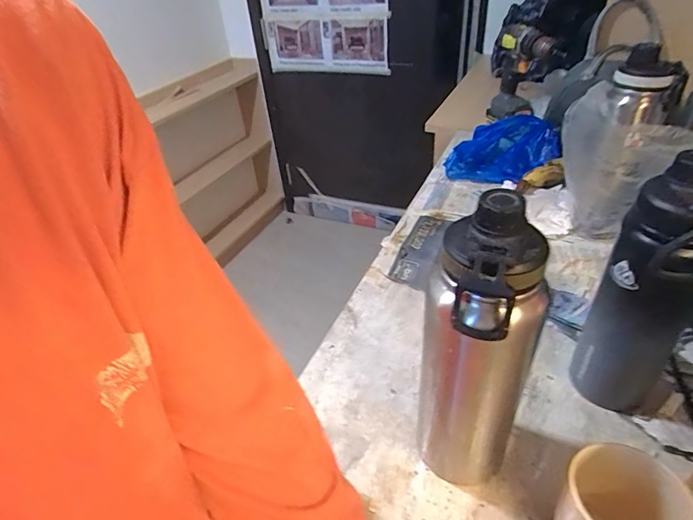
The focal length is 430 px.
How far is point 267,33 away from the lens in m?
1.93

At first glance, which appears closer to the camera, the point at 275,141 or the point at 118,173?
the point at 118,173

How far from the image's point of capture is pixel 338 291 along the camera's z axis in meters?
2.42

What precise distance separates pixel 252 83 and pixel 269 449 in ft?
6.95

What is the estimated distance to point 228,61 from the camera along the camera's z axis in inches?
82.72

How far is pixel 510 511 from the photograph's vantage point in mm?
391

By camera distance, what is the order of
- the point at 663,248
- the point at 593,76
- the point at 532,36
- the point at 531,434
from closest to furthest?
1. the point at 663,248
2. the point at 531,434
3. the point at 593,76
4. the point at 532,36

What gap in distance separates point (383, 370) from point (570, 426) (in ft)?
0.68

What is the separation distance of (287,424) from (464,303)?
0.16 m

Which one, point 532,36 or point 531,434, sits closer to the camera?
point 531,434

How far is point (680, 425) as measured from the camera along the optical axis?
432mm

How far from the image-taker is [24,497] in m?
0.18

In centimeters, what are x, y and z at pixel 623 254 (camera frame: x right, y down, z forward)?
(23.6, -0.5, 36.6)

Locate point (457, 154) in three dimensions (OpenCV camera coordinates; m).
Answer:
(0.230, -0.219, 0.888)

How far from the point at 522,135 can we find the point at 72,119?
884 mm

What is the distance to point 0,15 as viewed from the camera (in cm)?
16.9

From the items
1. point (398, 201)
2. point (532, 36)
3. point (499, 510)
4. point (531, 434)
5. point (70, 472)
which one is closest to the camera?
point (70, 472)

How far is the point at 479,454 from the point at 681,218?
255 mm

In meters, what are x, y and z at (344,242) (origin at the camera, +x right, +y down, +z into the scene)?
(-0.010, -0.097, 2.430)

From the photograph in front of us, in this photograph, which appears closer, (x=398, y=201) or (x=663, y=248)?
(x=663, y=248)

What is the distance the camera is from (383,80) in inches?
77.78

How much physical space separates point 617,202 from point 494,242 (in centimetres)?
47.5

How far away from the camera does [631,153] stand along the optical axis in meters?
0.59
